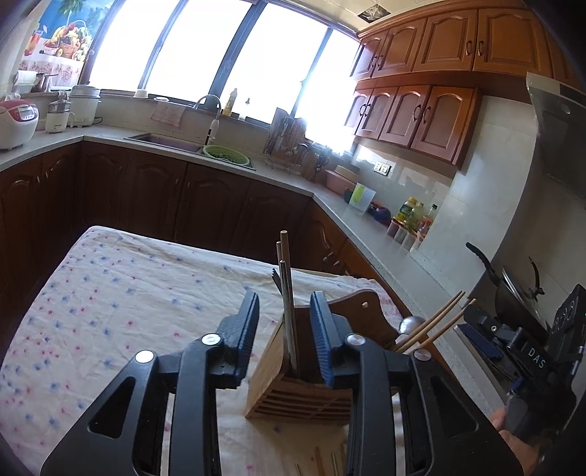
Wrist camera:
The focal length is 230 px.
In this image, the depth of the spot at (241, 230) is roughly 1315 millimetres.
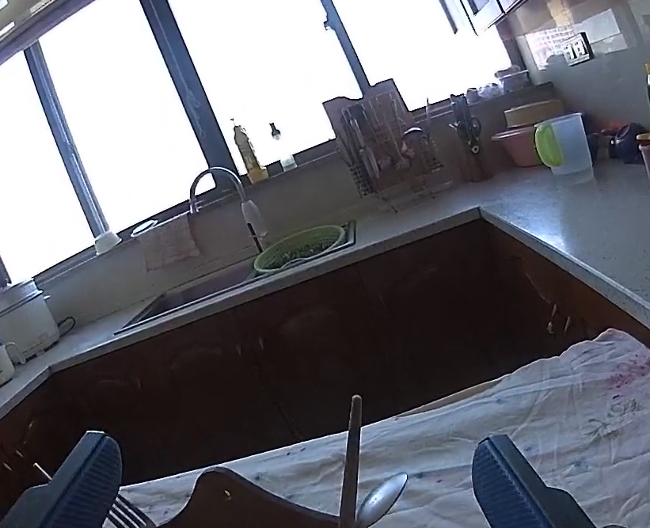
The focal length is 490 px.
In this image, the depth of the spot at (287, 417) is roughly 1409 millimetres.
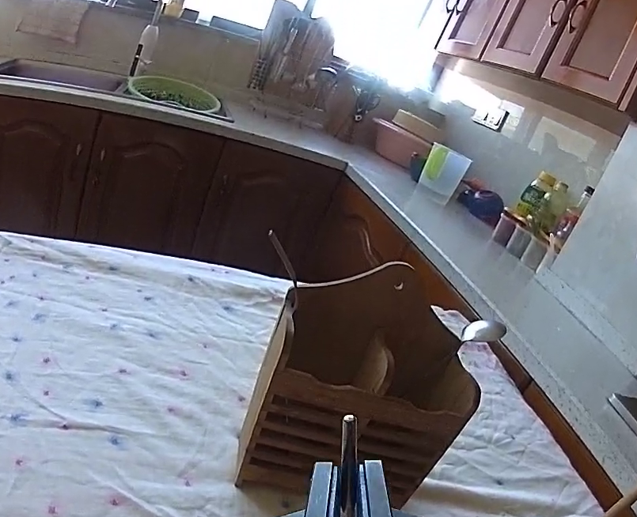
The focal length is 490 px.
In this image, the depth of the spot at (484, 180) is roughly 1691 millimetres.
